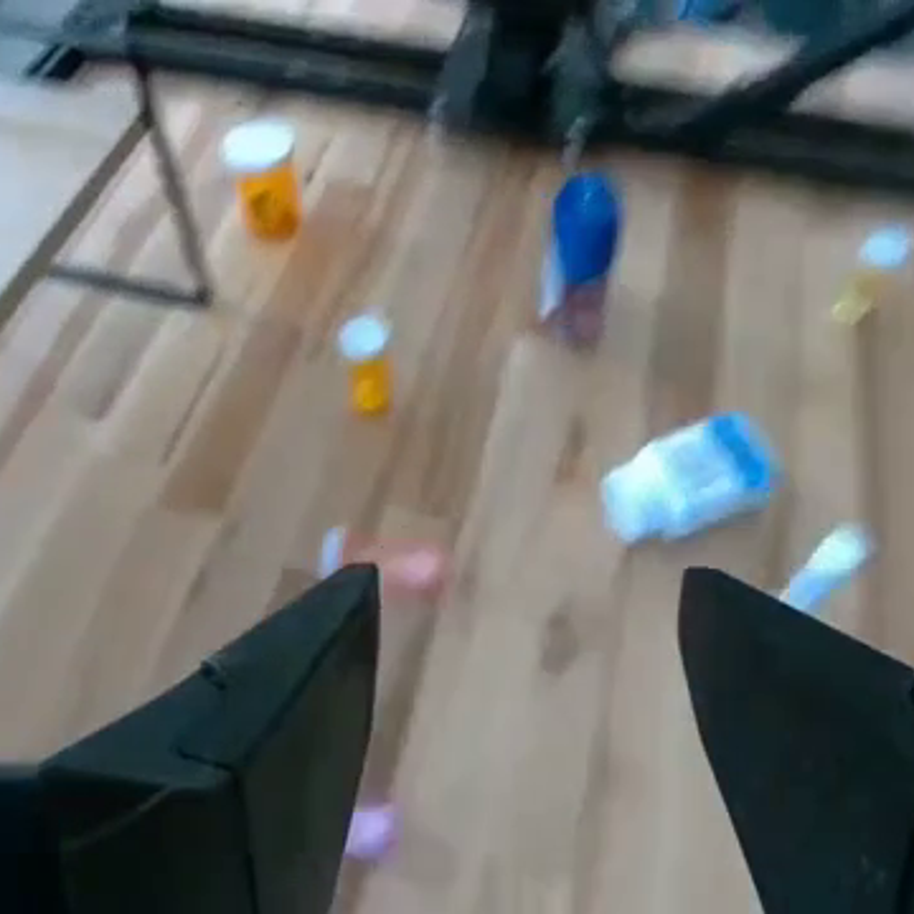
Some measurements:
Question: How far is the white bottle at pixel (x=699, y=478) in front of your fingers, counting only the direction they point?
1. 108 millimeters
2. 315 millimeters
3. 538 millimeters
4. 184 millimeters
Answer: 2. 315 millimeters

Question: How far do I need to slide sideways to line up with the white bottle at pixel (x=699, y=478)?
1. 111 millimeters to the right
2. 111 millimeters to the left
Answer: 1. 111 millimeters to the right

